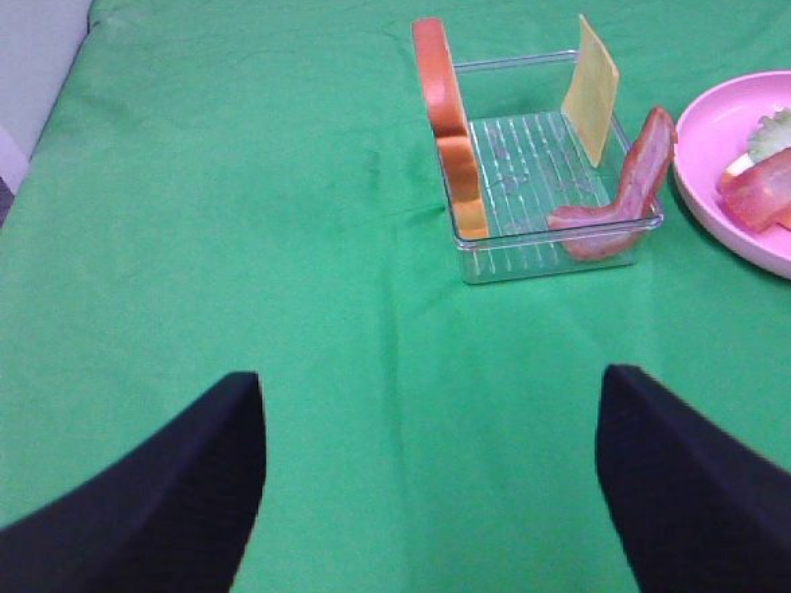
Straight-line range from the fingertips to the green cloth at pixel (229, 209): 41.4 cm.
